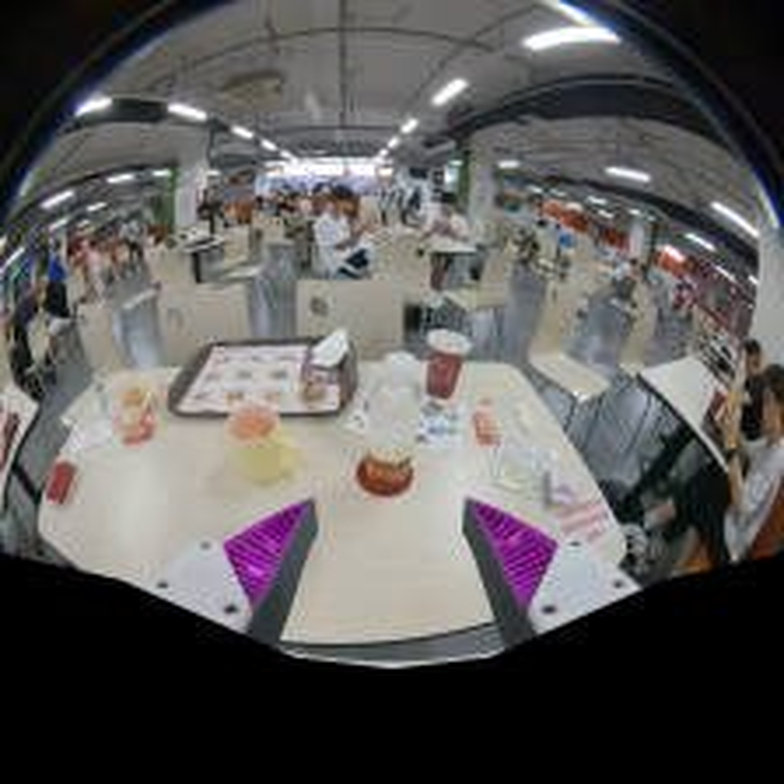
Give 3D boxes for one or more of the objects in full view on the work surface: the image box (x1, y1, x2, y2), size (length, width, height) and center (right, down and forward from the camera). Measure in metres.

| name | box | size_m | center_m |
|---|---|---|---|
| yellow mug | [228, 406, 301, 483] | [0.106, 0.096, 0.087] | [-0.207, 0.085, 0.437] |

